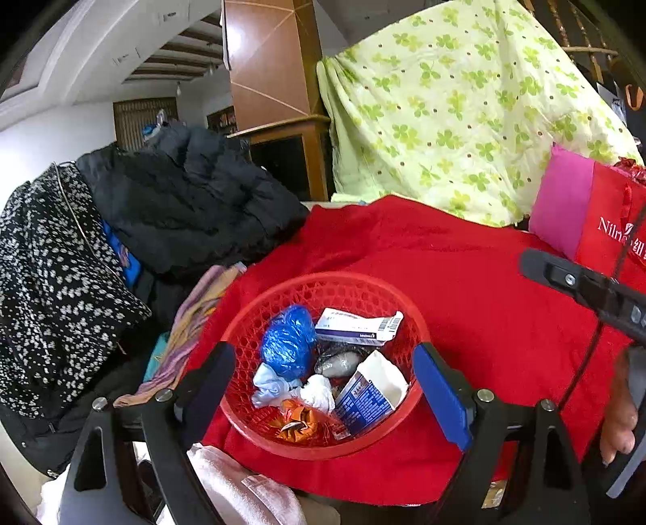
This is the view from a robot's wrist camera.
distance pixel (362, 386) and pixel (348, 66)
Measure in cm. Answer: about 129.7 cm
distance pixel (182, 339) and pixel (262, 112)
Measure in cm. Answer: about 101.2 cm
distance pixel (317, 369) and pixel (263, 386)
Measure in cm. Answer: about 6.8 cm
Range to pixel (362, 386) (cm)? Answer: about 22.5 cm
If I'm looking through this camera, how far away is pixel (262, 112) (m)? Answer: about 0.917 m
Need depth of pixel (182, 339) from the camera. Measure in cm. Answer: about 37.0 cm
